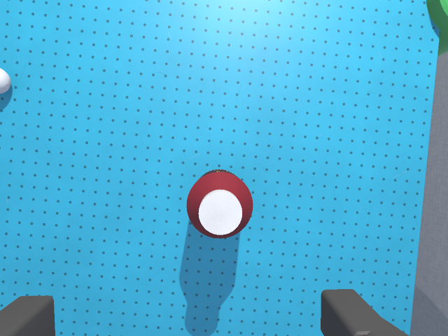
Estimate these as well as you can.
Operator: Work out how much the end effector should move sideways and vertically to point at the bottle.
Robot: Right by 10 millimetres and up by 12 millimetres
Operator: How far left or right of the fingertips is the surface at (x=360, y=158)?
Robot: Right by 164 millimetres
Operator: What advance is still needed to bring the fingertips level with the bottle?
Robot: Around 113 millimetres
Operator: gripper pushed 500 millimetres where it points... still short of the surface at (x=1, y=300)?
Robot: No
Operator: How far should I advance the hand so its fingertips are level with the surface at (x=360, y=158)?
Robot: Around 224 millimetres
